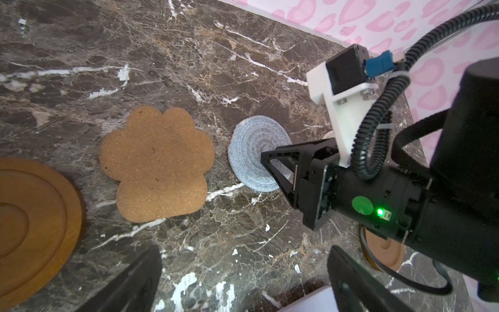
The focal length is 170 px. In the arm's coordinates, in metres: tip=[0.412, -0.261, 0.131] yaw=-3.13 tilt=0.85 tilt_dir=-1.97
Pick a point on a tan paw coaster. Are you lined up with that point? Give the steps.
Tan paw coaster: pixel (156, 164)
Spot straight below the gripper: (197, 234)
Offset right in the picture ≈ -0.050 m
Offset up in the picture ≈ 0.070 m
Picture right, in the arm's axes = (cos(yaw), sin(yaw)) = (cos(-3.13), sin(-3.13)) = (-1.000, -0.012)
Picture up, in the arm's axes = (-sin(yaw), cos(yaw)) = (0.012, -1.000)
Move = offset right · picture right + offset up · picture up = -0.050 · (-1.000, -0.012) + 0.070 · (0.012, -1.000) = (0.051, -0.069) m
New position = tip + move = (0.412, -0.261) + (0.051, -0.069) = (0.463, -0.330) m
Distance to move = √(0.051² + (-0.069)²) = 0.086 m
Lined up (within 0.02 m)? 0.086 ≥ 0.02, so no
